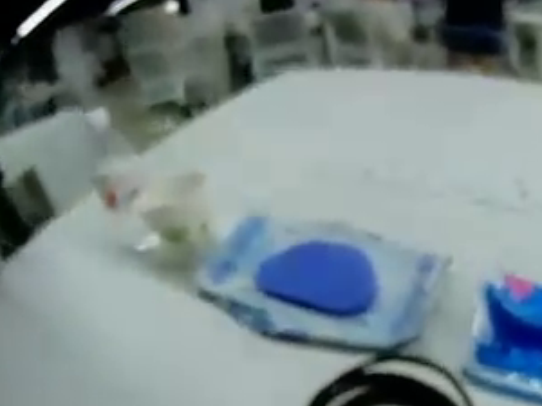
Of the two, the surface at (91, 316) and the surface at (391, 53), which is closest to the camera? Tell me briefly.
The surface at (91, 316) is in front.

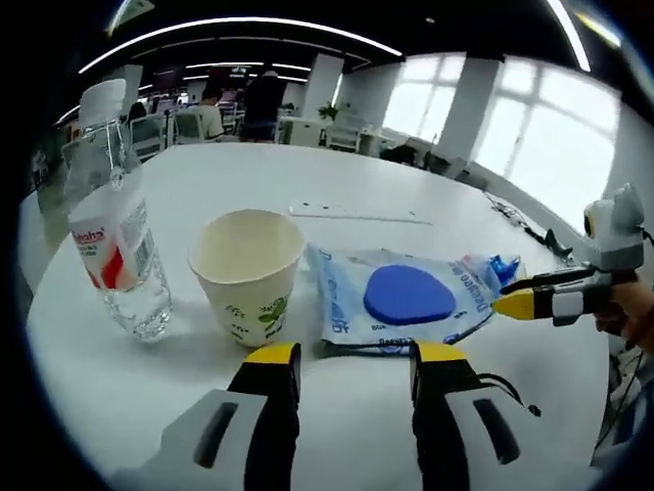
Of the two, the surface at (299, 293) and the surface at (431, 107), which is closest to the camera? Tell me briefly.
The surface at (299, 293) is in front.

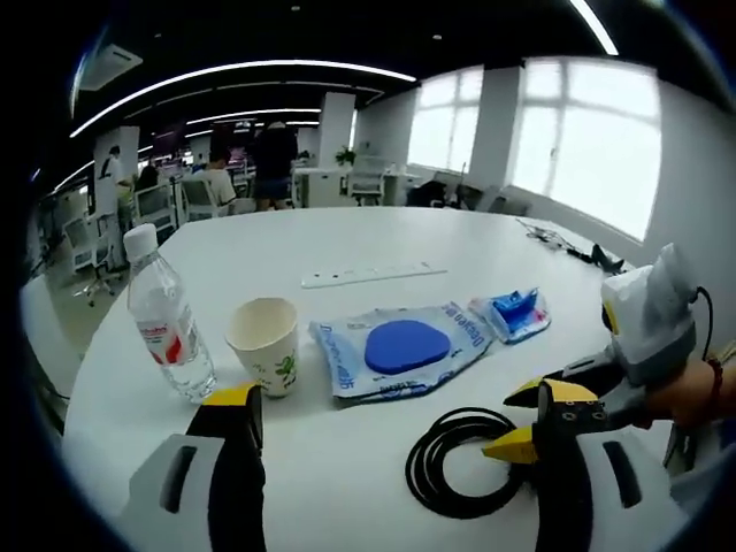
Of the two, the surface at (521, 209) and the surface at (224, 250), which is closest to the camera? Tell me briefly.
The surface at (224, 250) is in front.

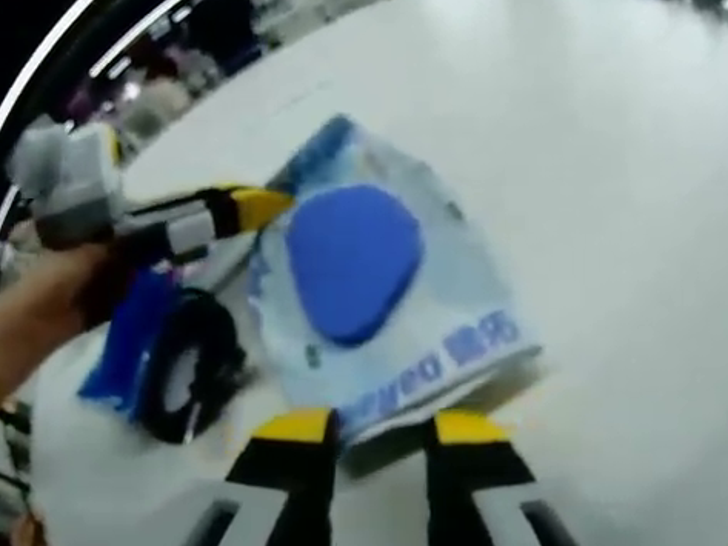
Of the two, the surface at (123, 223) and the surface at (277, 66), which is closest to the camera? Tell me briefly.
The surface at (123, 223) is in front.

